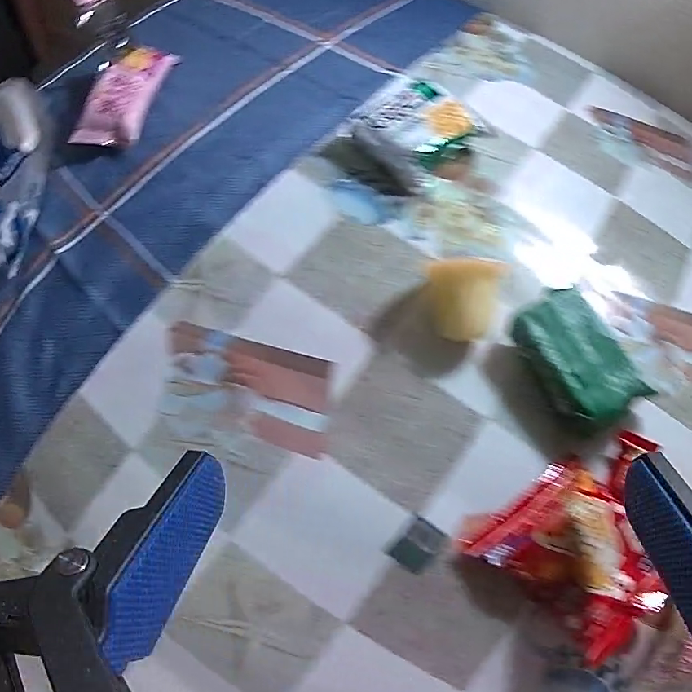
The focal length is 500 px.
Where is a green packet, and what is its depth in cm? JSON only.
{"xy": [566, 342], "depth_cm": 24.3}
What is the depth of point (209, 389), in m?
0.24
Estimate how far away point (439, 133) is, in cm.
29.3
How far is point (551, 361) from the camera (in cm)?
23.8
